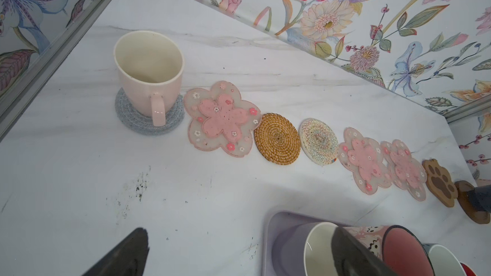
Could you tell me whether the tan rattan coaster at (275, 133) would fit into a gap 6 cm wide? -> No
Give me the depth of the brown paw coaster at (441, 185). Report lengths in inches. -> About 20.3 in
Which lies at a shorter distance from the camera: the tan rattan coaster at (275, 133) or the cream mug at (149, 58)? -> The cream mug
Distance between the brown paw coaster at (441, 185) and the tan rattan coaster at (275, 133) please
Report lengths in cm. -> About 50.6 cm
